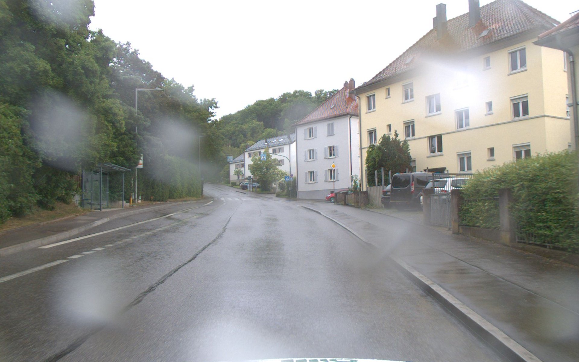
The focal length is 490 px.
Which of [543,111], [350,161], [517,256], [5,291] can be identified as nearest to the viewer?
[5,291]

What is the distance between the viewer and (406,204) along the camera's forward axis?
77.9 feet

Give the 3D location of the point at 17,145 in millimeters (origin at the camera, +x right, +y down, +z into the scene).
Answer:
(-7523, -851, 13208)

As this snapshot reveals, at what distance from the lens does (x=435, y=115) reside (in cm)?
3451

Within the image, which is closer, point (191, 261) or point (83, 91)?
point (191, 261)

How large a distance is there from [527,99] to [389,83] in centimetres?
1153

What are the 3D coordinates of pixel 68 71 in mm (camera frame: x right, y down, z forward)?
(-7879, -3536, 16986)

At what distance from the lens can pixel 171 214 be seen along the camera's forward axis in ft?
86.9

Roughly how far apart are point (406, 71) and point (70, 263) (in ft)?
101

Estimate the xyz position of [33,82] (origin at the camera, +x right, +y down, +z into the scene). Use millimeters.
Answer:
(-8620, -2999, 16099)

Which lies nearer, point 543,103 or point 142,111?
point 543,103

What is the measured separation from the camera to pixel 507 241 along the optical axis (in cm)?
1070

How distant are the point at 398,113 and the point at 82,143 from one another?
2522 cm

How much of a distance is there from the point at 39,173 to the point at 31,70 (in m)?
4.51

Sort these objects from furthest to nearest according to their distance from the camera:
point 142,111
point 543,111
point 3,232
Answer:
1. point 142,111
2. point 543,111
3. point 3,232

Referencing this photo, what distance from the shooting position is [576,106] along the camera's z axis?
13960 mm

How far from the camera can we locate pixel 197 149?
218ft

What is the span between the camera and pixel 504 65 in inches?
1183

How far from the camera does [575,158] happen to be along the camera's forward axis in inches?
327

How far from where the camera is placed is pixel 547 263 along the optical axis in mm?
8238

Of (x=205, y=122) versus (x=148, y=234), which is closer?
(x=148, y=234)

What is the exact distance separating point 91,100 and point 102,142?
5.47 ft

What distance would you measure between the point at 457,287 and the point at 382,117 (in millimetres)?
33303
